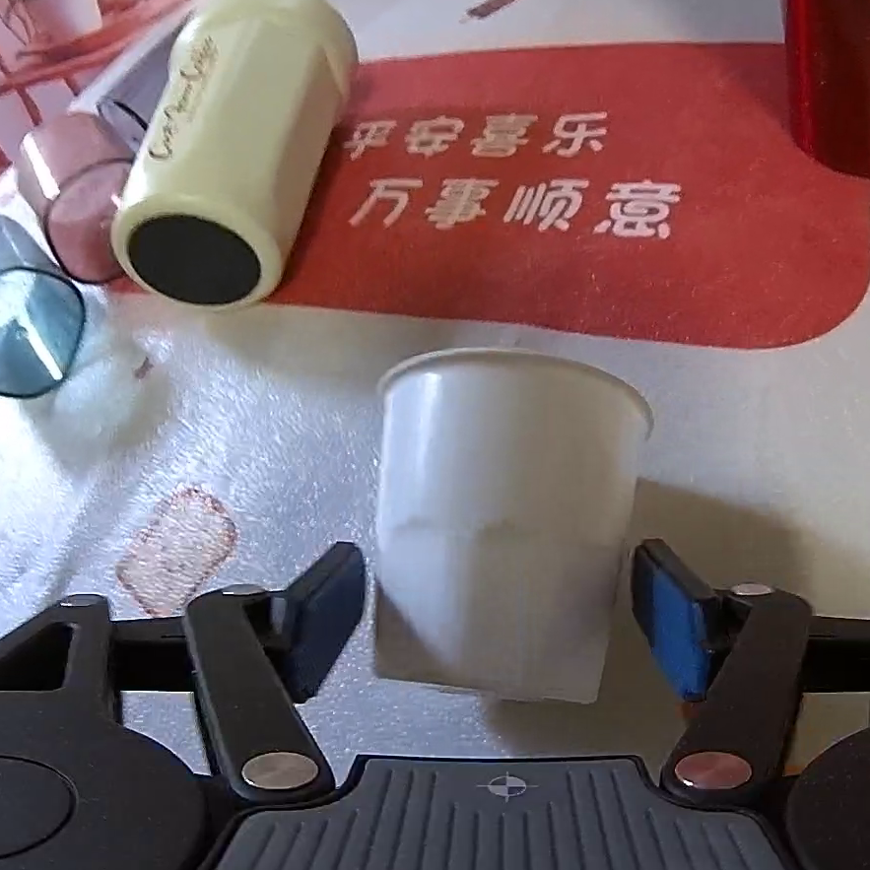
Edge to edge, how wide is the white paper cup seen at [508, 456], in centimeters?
4.5 centimeters.

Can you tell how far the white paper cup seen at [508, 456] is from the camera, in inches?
4.8 inches.

